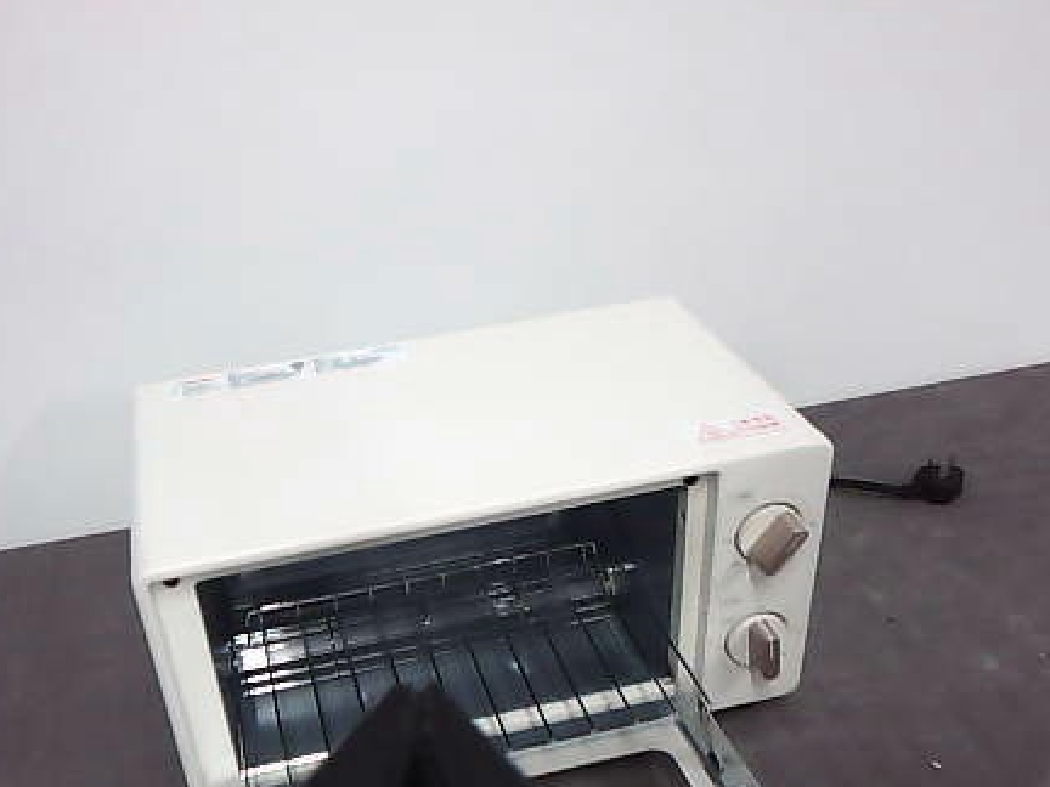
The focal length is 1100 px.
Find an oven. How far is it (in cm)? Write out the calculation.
Position in the image: (470, 426)
Endpoints: (142, 625), (811, 611)
Apparent span = sqrt((811 - 142)^2 + (625 - 611)^2) = 669 px
Physical span ≈ 36.8 cm
Depth = focal length * physical span / apparent span = 1100 * 36.8 / 669 = 60.5 cm
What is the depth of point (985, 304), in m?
0.992
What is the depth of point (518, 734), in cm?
64.1
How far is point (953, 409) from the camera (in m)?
0.979
